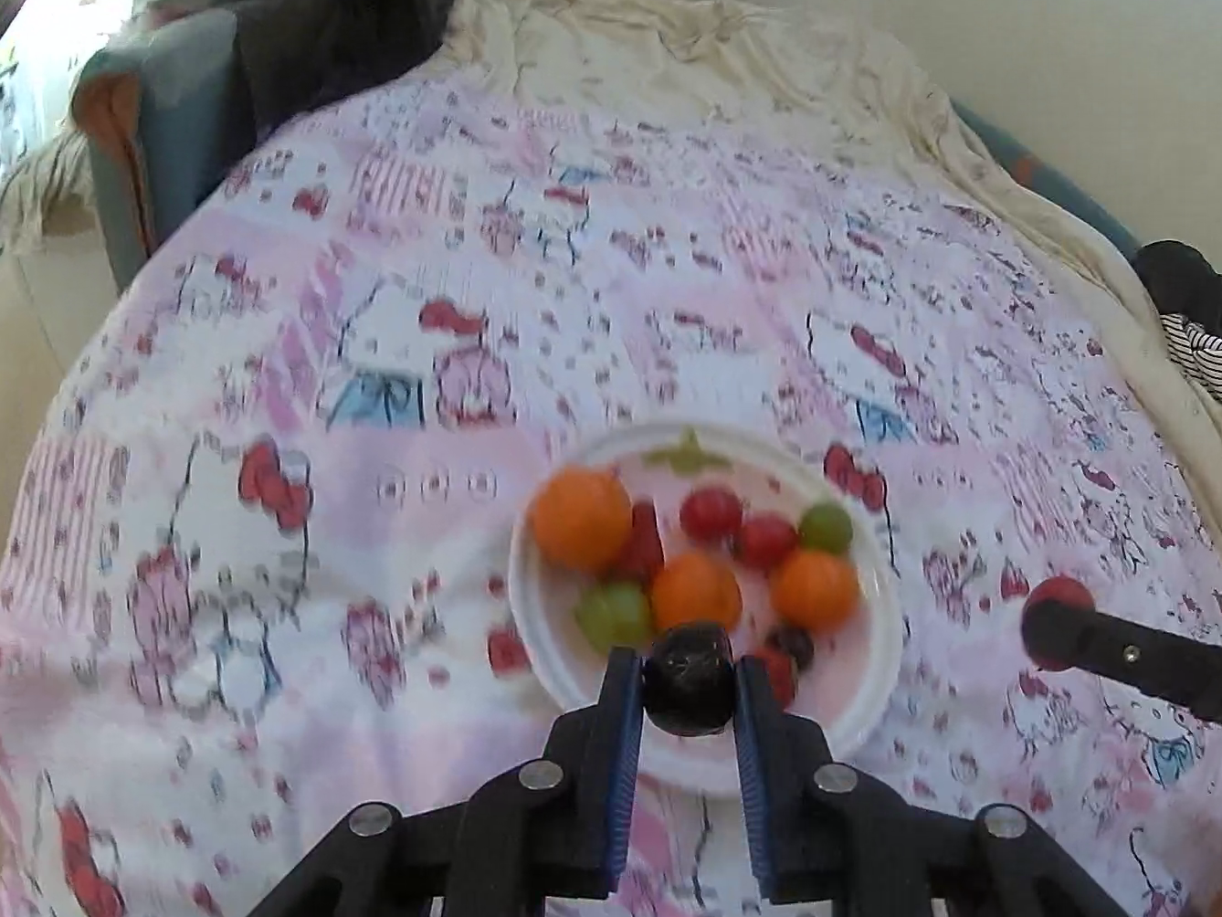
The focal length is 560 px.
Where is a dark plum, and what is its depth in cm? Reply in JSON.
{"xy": [689, 677], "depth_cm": 11.9}
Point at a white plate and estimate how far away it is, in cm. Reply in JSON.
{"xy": [536, 617], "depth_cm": 22.7}
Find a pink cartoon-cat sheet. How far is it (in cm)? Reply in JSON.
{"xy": [408, 325], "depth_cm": 29.6}
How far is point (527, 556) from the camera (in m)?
0.236
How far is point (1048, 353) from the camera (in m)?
0.597
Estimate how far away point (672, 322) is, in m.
0.384
